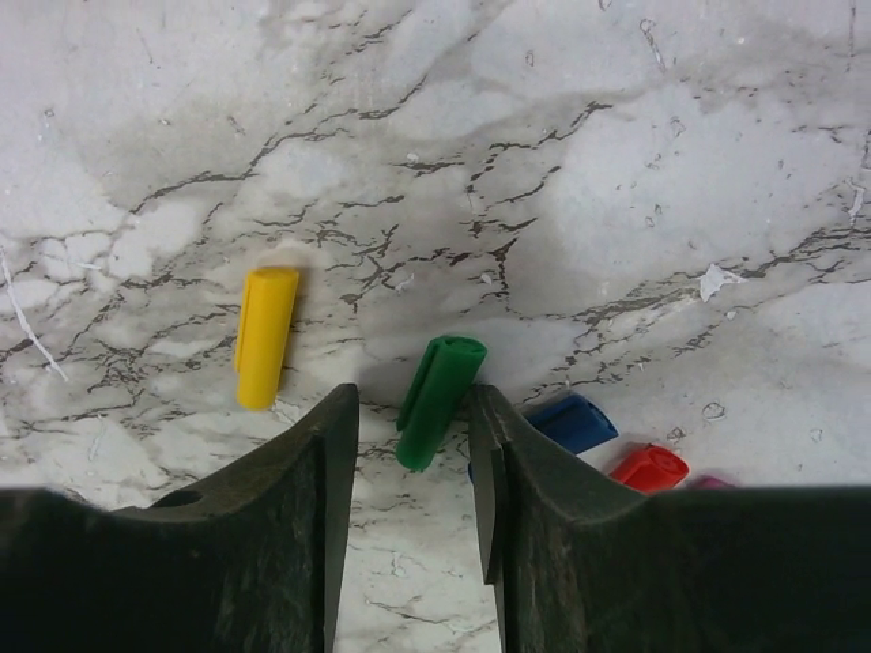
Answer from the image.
Nudge the green cap seen at (452, 361) a little leftward in the picture: are the red cap seen at (651, 470) and the green cap seen at (452, 361) then further apart or closer together?
Answer:
further apart
If a loop walks image rows from top to bottom, which of the green cap seen at (452, 361) or the red cap seen at (651, 470) does it hit last?
Answer:
the red cap
From the camera's view, a person staring at the green cap seen at (452, 361) hears 'look at the red cap seen at (651, 470)'. Which way do they turn, left or right?
Answer:
right
Which of the red cap seen at (651, 470) or the yellow cap seen at (270, 286) sits with a smaller gap to the image's upper border?
Answer:
the yellow cap
If this photo were placed immediately to the left of another photo, would the yellow cap seen at (270, 286) be closer to the join than to this photo's outer edge?
Answer:
no
